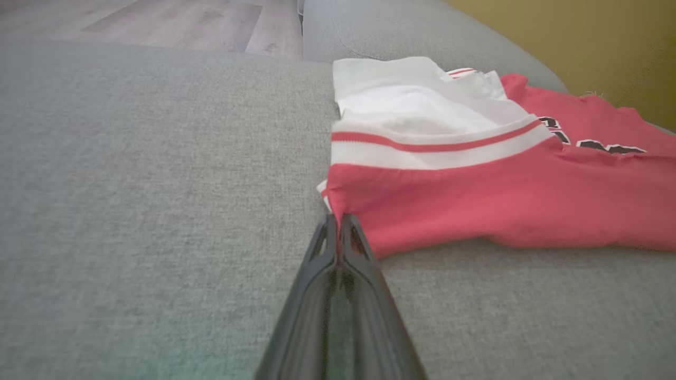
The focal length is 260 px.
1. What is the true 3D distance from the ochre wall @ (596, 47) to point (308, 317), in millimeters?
approx 833 mm
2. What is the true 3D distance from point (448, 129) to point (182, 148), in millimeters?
approx 142 mm
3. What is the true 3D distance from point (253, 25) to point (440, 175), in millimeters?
approx 1762 mm
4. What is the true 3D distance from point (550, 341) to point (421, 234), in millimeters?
approx 62 mm
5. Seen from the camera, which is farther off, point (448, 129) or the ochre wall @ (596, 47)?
I think the ochre wall @ (596, 47).
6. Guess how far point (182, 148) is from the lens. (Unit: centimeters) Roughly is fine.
13 cm or so.
